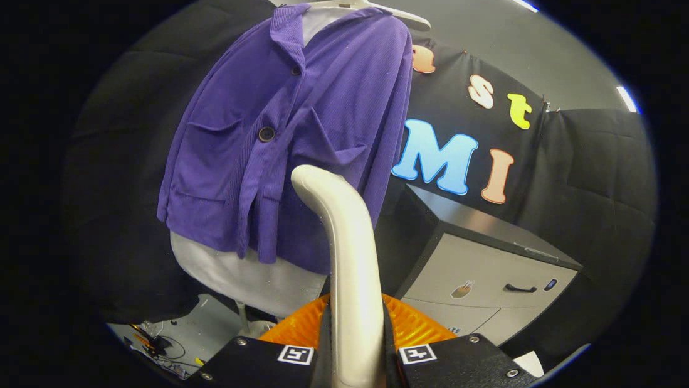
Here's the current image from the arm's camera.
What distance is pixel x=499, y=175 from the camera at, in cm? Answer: 78 cm
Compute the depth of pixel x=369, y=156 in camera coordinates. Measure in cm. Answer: 28 cm
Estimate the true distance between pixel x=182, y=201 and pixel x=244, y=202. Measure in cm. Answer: 17 cm
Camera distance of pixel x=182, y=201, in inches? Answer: 10 in
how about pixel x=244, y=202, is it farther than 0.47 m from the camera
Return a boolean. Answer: False
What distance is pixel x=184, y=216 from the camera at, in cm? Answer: 26 cm
